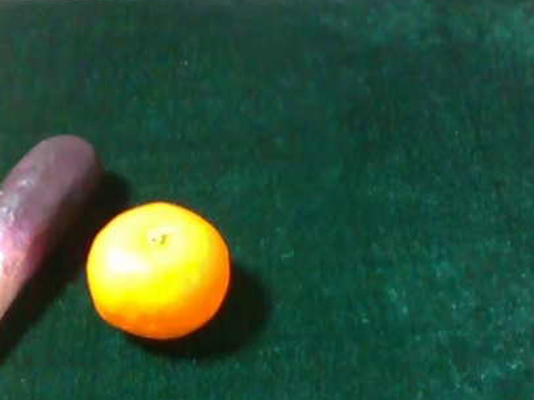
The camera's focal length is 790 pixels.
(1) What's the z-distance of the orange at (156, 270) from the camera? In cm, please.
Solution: The depth is 39.9cm.
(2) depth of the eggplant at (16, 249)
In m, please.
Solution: Its depth is about 0.433m.
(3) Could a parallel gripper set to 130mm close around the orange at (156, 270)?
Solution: yes
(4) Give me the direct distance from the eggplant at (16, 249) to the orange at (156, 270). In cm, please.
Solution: I'd say 8.9cm.
